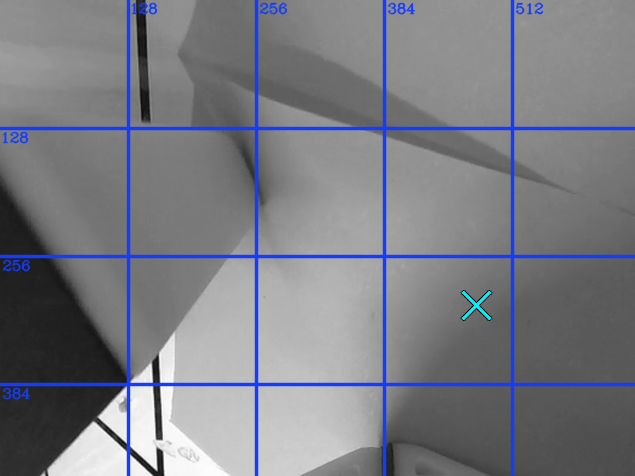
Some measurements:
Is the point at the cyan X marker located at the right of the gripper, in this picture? yes
